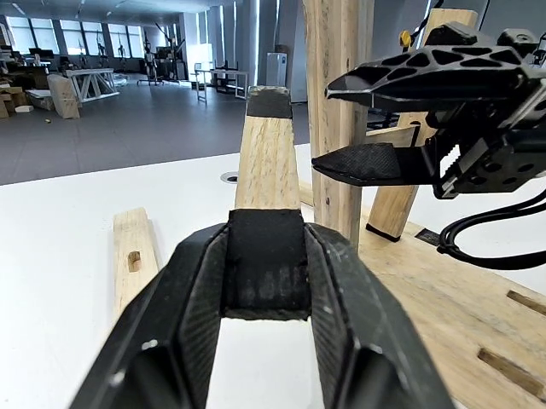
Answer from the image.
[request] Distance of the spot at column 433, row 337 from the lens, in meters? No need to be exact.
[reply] about 0.19 m
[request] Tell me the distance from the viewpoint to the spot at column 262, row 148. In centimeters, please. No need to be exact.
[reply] about 12 cm
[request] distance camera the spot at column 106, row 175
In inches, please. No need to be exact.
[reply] about 18 in
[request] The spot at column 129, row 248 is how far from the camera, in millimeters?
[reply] about 260 mm
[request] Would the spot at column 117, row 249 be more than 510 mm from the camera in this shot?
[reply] no
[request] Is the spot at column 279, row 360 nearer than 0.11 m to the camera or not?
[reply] no
